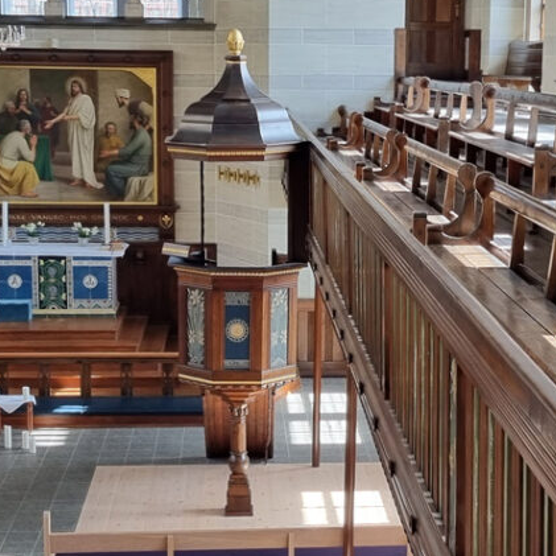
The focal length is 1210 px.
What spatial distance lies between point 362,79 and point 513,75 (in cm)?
220

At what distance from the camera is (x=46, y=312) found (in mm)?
19059

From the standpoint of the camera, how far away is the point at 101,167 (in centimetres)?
2009

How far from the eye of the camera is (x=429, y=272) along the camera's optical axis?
12.9 feet

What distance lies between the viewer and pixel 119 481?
43.7 ft

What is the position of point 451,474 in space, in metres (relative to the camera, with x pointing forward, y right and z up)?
(4.02, 0.56, -0.64)

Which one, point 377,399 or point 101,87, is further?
point 101,87

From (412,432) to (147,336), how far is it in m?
14.7

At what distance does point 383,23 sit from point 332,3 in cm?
86

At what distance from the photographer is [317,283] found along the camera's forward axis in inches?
371

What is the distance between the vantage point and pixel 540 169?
21.3 ft

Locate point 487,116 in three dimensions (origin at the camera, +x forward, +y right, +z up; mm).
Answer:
(10201, 1711, 1326)

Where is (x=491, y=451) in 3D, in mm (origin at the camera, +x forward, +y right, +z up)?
(3355, 575, -470)

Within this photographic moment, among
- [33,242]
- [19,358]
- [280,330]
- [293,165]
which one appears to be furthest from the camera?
[33,242]

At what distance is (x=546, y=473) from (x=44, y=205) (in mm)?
18061

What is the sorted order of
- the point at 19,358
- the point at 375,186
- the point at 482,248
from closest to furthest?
the point at 482,248 < the point at 375,186 < the point at 19,358

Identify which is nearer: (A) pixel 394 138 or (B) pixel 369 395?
(B) pixel 369 395

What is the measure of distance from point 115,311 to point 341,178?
1271cm

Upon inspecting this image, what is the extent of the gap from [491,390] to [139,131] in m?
17.5

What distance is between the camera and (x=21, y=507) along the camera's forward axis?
12.5 meters

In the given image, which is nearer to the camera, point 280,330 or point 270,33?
point 280,330

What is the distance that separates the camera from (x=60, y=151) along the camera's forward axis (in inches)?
785

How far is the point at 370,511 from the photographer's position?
12448mm
